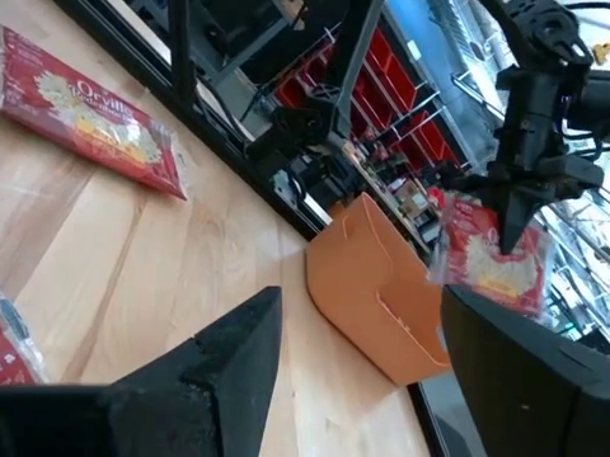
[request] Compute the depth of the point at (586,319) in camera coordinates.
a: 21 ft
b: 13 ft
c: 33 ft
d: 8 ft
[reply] b
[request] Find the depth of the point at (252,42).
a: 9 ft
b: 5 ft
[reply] a
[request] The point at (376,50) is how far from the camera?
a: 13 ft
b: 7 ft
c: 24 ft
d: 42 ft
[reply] a
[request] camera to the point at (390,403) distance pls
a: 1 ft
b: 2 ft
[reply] b
